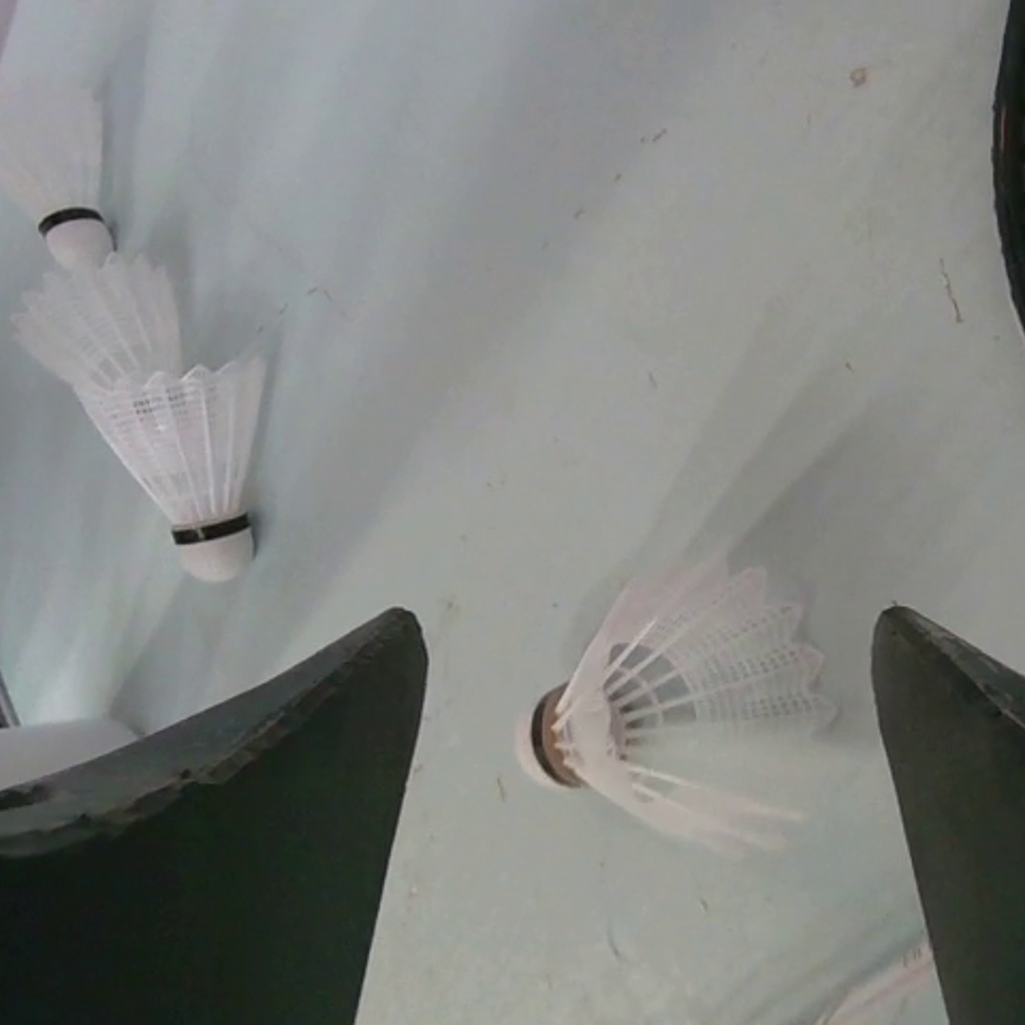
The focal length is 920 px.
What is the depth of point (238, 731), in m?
0.093
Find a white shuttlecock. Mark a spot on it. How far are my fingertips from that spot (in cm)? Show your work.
Where the fingertips would meet: at (643, 624), depth ≈ 14.9 cm
White shuttlecock: at (695, 677), depth ≈ 23.3 cm
Ahead = object depth - fingertip depth = 23.3 - 14.9 = 8.4 cm
Right of the fingertips ≈ 1.2 cm
Down from the fingertips ≈ 2.4 cm
Total distance = sqrt(ahead^2 + right^2 + down^2) = sqrt(8.4^2 + 1.2^2 + 2.4^2) = 8.8 cm
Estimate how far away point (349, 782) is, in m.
0.112
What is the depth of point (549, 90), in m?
0.272
